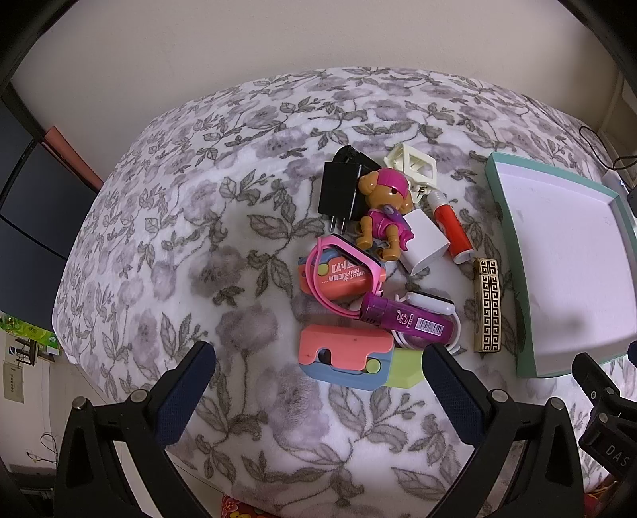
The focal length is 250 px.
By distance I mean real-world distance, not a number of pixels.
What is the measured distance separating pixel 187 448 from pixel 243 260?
0.690ft

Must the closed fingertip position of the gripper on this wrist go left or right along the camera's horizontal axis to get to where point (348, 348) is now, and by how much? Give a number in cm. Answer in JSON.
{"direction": "right", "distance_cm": 2.2}

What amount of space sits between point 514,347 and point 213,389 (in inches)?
10.84

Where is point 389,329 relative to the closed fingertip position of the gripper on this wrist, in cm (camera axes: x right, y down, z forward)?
(5.2, 0.6, 3.9)

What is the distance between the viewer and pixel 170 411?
0.204 ft

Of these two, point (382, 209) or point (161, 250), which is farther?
point (161, 250)

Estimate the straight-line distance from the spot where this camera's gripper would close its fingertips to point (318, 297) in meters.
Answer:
0.050

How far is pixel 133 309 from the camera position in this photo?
255 millimetres

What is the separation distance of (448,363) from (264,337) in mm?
159

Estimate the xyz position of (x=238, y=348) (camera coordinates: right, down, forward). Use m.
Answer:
(-0.072, 0.068, 0.207)

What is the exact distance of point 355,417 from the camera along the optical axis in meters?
0.166

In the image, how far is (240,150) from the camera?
29.6cm

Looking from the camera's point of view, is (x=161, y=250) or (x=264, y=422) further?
(x=161, y=250)

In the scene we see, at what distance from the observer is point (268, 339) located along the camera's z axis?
205mm

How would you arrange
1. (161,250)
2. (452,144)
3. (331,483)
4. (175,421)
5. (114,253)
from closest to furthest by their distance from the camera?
(175,421), (331,483), (452,144), (161,250), (114,253)

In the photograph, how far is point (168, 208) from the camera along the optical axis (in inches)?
12.04

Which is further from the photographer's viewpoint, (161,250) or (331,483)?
(161,250)

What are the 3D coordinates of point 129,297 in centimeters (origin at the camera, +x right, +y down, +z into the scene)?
(-26.0, 3.3, 26.4)

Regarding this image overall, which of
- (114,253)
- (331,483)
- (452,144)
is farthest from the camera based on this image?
(114,253)

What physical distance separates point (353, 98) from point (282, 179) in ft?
0.655

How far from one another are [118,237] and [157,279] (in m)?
0.184

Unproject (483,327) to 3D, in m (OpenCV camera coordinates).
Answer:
(0.129, 0.042, 0.155)

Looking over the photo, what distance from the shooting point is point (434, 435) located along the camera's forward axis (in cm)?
14.5

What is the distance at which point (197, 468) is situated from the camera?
165 millimetres

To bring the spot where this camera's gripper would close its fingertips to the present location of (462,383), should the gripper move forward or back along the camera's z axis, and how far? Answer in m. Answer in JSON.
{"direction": "back", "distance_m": 0.060}

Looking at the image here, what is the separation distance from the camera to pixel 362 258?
171 mm

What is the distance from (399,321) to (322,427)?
0.341ft
